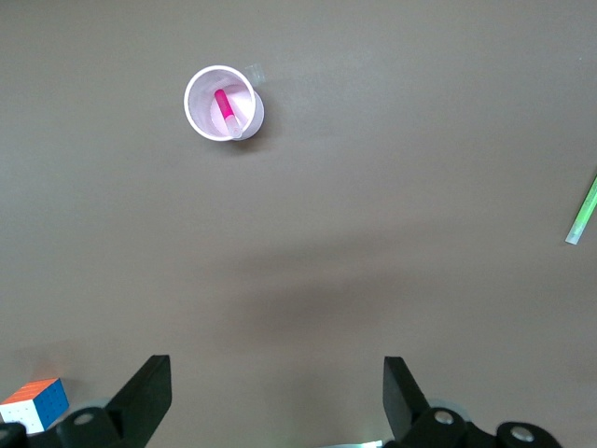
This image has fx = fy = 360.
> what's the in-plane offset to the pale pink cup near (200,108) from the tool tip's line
left: 0.128 metres; up: 0.195 metres
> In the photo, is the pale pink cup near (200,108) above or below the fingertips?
above
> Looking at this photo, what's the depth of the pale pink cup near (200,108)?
approximately 0.490 metres
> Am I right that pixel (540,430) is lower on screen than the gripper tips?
yes
